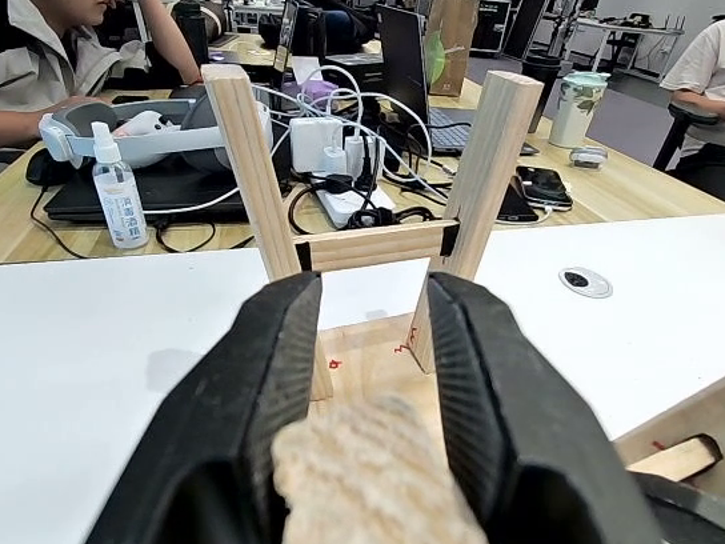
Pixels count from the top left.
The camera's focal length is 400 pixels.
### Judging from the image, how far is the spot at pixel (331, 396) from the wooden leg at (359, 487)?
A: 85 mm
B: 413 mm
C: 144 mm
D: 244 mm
D

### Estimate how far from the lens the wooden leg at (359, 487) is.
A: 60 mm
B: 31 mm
A

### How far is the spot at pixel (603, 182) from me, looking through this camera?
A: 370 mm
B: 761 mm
B

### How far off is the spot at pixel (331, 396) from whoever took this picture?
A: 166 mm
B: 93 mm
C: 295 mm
C

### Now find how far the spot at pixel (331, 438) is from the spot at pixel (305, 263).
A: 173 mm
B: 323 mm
A

